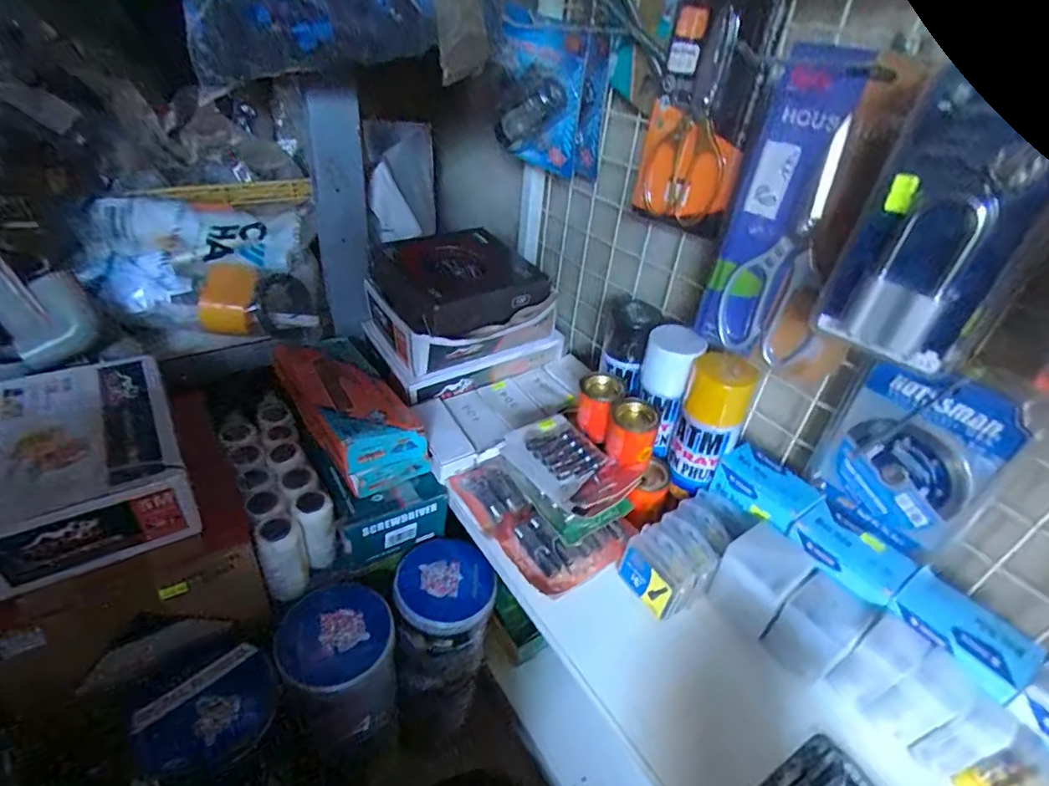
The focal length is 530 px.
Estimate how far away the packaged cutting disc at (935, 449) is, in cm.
47.3
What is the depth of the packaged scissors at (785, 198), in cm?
46.9
